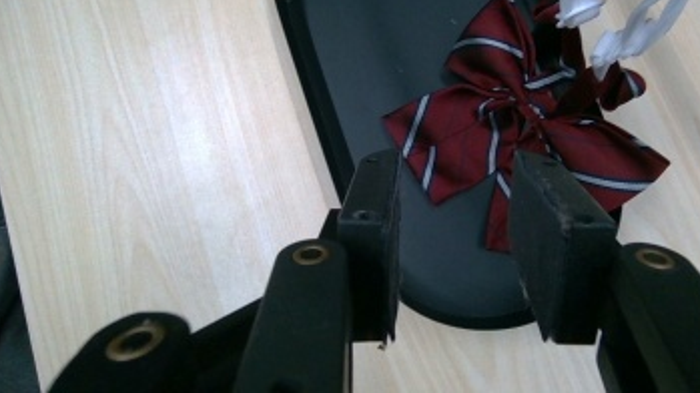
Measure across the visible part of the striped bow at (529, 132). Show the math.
Real span ≈ 12.4 cm
Opposite edges: (450, 55), (608, 209)
Apparent span = √((608 − 450)² + (209 − 55)²) = 221 px
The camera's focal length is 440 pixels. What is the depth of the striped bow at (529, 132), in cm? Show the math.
Distance from the camera = focal length × real span ÷ apparent span = 440 × 12.4 ÷ 221 = 24.7 cm
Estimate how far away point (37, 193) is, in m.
0.264
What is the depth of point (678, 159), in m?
0.275
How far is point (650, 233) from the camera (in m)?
0.266
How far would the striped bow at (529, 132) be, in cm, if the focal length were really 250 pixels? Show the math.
Distance from the camera = focal length × real span ÷ apparent span = 250 × 12.4 ÷ 221 = 14.0 cm
